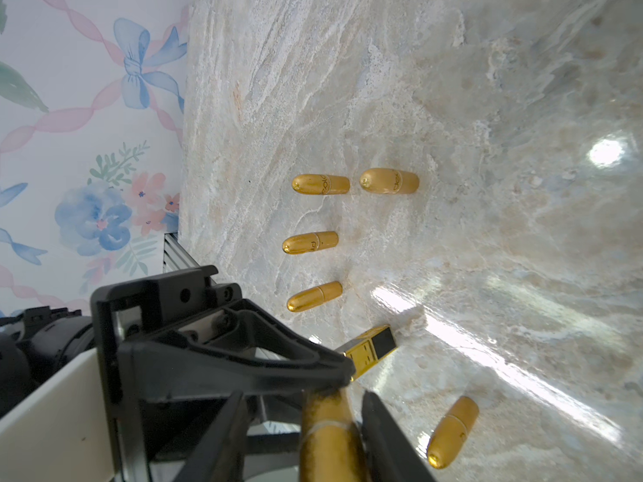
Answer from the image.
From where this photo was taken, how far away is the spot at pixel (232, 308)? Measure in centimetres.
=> 15.3 cm.
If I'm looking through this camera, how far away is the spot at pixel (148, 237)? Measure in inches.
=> 27.0 in.
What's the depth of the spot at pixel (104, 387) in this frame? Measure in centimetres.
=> 11.5 cm.
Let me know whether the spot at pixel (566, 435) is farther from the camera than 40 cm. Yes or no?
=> No.
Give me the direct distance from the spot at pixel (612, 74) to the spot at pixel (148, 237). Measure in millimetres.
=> 786 mm.
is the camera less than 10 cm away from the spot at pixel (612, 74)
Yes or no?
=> No.
